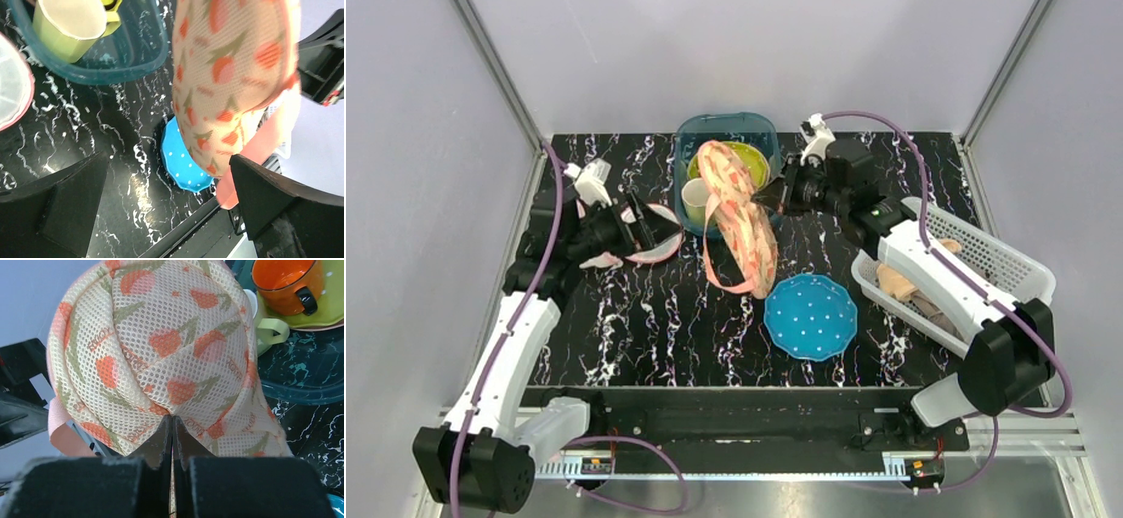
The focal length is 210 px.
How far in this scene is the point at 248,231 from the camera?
0.375 feet

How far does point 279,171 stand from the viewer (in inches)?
34.07

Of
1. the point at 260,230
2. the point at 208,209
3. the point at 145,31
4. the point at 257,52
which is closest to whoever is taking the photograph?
the point at 260,230

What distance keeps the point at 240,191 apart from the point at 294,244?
0.178ft

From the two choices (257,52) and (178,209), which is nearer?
(257,52)

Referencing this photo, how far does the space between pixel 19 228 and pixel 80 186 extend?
4.1 centimetres

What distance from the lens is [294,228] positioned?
73mm

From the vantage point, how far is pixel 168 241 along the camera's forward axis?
44.4 centimetres

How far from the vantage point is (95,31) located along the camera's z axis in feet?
0.92

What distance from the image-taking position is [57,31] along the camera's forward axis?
25.1 cm

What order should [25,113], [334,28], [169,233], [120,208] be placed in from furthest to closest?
[169,233]
[120,208]
[25,113]
[334,28]

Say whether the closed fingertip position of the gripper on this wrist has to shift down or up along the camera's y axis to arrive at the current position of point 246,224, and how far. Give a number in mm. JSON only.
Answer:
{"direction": "down", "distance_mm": 33}

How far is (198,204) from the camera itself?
20.46 inches

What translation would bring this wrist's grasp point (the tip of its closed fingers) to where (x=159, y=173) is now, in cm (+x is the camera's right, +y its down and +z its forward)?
(-2.7, 7.3, 30.6)

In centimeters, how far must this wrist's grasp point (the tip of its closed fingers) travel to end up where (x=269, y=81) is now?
9.1

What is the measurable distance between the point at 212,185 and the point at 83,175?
0.50m

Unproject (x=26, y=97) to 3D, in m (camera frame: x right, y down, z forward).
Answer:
(-0.211, -0.049, 0.300)

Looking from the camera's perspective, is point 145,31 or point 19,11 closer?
point 19,11

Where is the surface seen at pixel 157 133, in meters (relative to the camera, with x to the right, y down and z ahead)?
(-0.034, 0.006, 0.469)

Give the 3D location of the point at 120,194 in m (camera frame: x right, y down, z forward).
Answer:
(-0.097, 0.119, 0.388)

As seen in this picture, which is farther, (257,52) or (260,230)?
(257,52)

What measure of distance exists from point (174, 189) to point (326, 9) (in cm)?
72.4

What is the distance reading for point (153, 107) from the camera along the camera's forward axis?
0.47 m

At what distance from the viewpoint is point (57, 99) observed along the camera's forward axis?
34.2 cm

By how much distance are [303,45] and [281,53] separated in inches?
4.93

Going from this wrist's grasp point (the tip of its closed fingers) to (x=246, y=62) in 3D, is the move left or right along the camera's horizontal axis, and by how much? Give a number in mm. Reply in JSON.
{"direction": "right", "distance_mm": 56}

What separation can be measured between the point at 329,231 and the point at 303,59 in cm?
23.0
